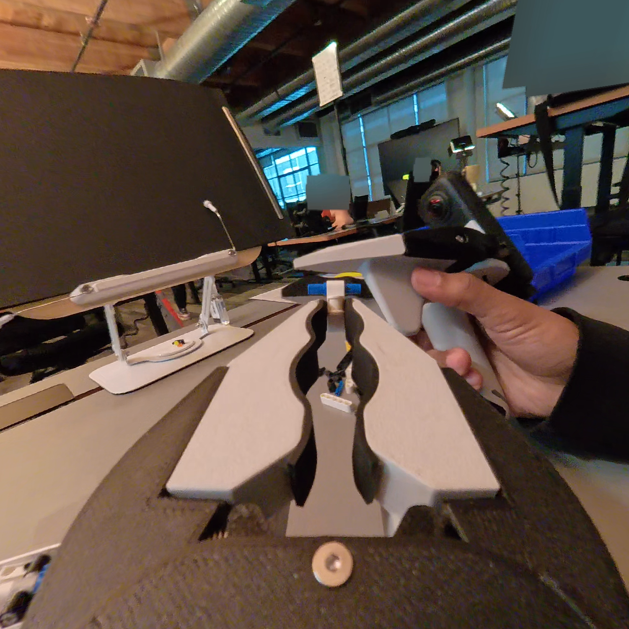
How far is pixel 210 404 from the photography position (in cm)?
8.4

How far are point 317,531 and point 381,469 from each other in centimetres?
16.1

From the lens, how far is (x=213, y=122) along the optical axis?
59.9 centimetres

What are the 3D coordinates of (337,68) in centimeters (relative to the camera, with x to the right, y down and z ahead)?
(18.9, -171.4, 249.1)

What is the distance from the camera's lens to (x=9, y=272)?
0.391 metres

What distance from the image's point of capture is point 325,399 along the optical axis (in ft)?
1.057

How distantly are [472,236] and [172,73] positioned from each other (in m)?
5.188

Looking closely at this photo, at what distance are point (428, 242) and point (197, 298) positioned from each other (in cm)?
480.4

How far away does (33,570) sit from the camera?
143 mm

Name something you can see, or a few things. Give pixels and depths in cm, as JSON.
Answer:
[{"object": "small white connector", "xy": [335, 291], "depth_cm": 14.4}, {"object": "black panel", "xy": [67, 193], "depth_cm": 44.8}, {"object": "white stand", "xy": [172, 354], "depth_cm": 54.5}]

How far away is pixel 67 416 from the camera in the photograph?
1.409 ft

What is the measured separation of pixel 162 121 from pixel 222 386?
58.7 cm

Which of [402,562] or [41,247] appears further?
[41,247]

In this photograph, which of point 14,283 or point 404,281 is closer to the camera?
point 404,281

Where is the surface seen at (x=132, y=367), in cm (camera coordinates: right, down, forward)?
(-27.6, 8.6, 54.1)

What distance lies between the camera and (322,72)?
8.542 feet

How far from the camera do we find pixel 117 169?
48.8 cm

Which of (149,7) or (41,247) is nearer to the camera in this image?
(41,247)
